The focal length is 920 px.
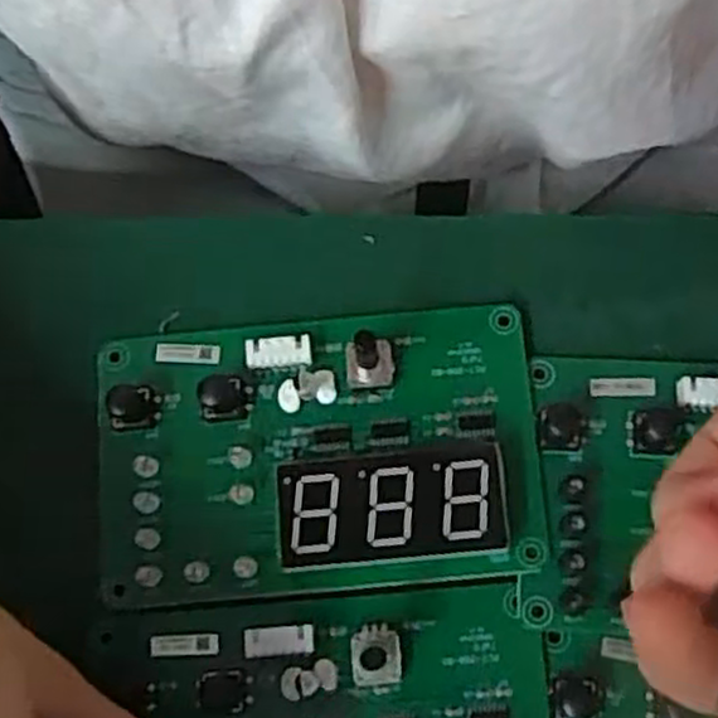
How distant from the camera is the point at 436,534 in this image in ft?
0.78

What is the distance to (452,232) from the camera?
0.914 feet

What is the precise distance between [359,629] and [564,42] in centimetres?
15.9

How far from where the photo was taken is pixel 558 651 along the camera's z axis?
0.788 feet

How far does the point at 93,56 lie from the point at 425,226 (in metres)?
0.10

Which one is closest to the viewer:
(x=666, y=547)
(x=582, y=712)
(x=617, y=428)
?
(x=666, y=547)

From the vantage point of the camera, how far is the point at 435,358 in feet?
0.86

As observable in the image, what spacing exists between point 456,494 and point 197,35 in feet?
0.44

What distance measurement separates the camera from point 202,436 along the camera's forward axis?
0.26 meters

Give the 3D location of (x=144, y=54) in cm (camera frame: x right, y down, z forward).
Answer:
(-5.5, -7.8, 24.8)

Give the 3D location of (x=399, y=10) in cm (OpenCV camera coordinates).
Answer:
(1.0, -8.6, 23.7)

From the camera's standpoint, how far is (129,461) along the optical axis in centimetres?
26.0

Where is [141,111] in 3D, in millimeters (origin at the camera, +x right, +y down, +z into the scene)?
(-67, -77, 299)

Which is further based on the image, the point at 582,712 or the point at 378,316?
the point at 378,316

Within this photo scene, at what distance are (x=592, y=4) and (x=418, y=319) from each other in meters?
0.09

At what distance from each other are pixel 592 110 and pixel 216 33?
0.342 feet

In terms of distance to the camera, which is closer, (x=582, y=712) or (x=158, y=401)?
(x=582, y=712)

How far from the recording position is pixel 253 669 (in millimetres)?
242

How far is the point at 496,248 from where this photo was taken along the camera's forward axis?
274 millimetres

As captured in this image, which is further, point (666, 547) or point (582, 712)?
point (582, 712)

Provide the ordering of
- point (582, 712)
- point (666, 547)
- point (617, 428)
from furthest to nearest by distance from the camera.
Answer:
point (617, 428) → point (582, 712) → point (666, 547)

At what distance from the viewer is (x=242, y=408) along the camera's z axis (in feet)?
0.85

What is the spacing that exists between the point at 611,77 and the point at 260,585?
0.17 metres
